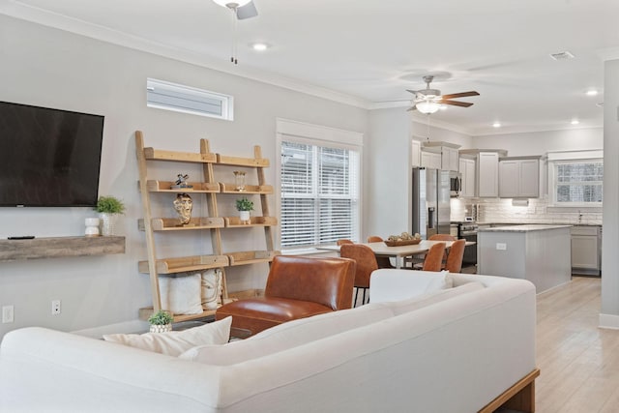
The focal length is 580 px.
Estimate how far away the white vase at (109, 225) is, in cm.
494.1
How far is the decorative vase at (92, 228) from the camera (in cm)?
483.2
